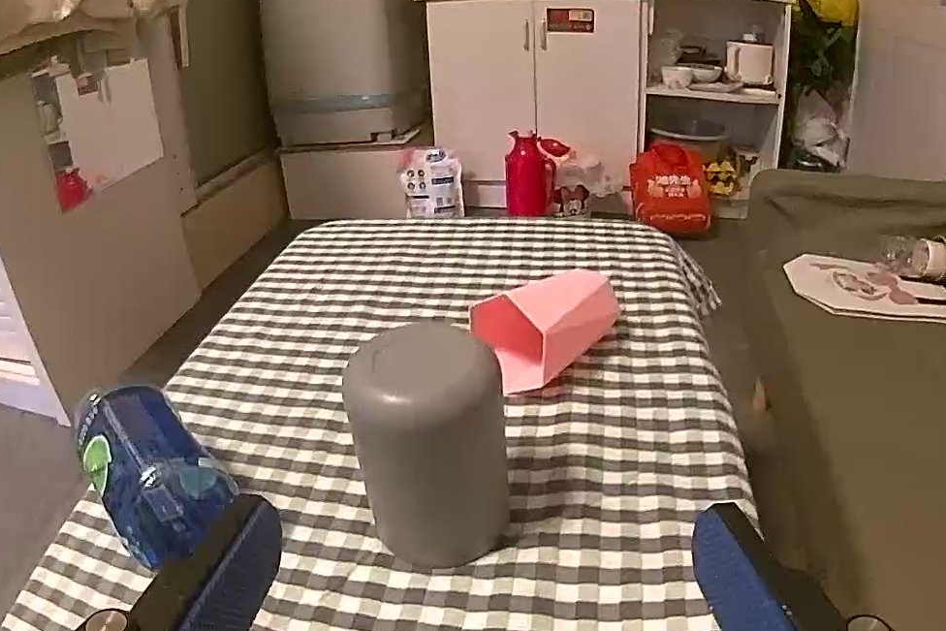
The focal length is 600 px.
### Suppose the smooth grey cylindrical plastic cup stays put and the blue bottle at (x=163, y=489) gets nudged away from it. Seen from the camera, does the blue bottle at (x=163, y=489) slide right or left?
left

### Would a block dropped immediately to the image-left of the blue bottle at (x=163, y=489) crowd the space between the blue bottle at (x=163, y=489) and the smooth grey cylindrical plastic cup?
no

